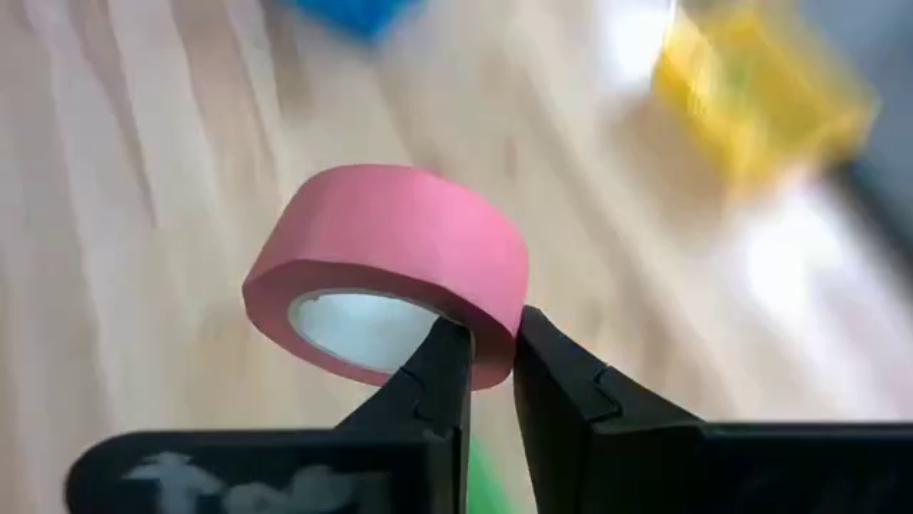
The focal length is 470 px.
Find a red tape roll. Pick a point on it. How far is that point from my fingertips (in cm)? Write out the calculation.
Where the fingertips would meet: at (499, 334), depth: about 10.9 cm
Red tape roll: at (385, 236), depth: about 8.7 cm
Ahead = object depth - fingertip depth = 8.7 - 10.9 = -2.2 cm
Right of the fingertips: about -2.3 cm
Down from the fingertips: about -2.2 cm
Total distance = sqrt(ahead^2 + right^2 + down^2) = sqrt((-2.2)^2 + (-2.3)^2 + (-2.2)^2) = 3.9 cm
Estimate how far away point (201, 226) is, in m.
0.316
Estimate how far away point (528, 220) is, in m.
0.355
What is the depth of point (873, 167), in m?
0.430
